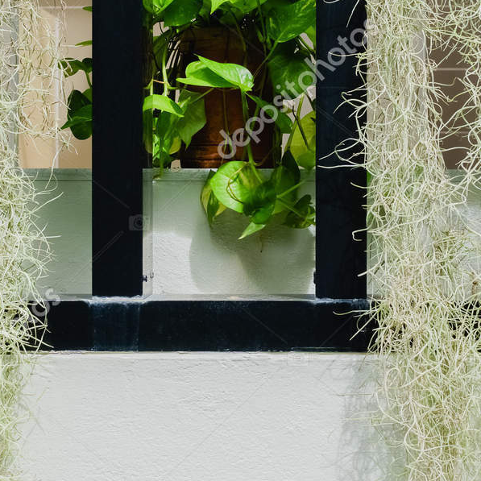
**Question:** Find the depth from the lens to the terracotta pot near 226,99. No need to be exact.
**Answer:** Its depth is about 1.9 metres.

